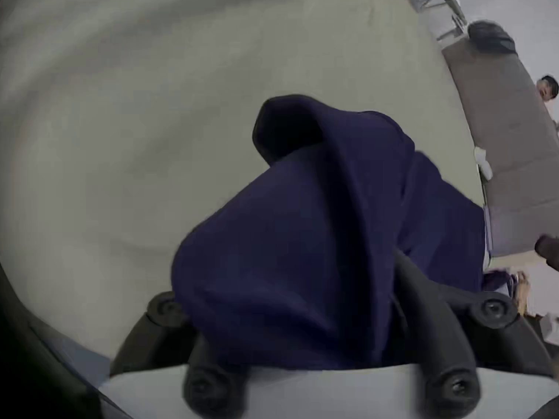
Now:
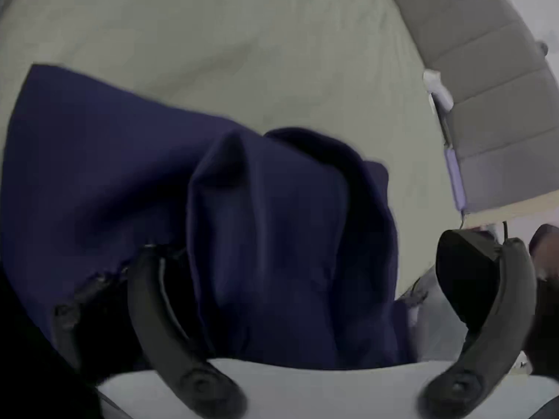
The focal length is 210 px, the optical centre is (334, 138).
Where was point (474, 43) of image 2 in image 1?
[513, 130]
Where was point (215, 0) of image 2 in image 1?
[412, 103]
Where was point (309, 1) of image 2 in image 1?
[433, 102]
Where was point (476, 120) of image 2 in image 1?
[506, 188]
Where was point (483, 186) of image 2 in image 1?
[505, 237]
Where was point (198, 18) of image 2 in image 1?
[411, 114]
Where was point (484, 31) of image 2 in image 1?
[521, 121]
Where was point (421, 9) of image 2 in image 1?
[478, 97]
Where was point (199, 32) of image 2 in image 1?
[413, 124]
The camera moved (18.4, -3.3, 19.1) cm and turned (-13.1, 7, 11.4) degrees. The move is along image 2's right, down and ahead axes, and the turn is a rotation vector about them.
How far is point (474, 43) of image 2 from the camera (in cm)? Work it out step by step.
Same point in image 1: (513, 130)
Lens distortion: too large to triangulate
Estimated depth ≈ 48.9 cm
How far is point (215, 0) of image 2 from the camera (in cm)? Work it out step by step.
Same point in image 1: (412, 103)
Lens distortion: too large to triangulate
Estimated depth ≈ 14.9 cm
